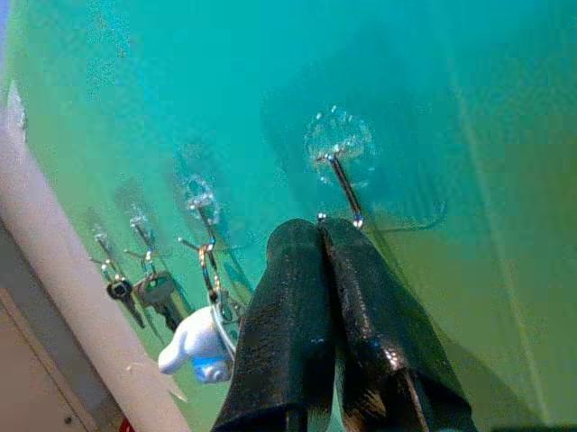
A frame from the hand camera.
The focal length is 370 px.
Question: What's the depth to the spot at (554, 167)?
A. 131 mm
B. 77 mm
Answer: B

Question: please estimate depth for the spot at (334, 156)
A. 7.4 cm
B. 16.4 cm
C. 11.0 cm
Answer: C

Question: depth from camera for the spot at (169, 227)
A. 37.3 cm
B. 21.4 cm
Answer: B

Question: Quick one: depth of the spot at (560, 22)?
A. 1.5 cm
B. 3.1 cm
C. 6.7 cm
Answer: C

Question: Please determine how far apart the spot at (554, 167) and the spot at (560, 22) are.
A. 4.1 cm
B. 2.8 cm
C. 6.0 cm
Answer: B

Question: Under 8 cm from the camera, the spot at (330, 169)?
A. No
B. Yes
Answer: A

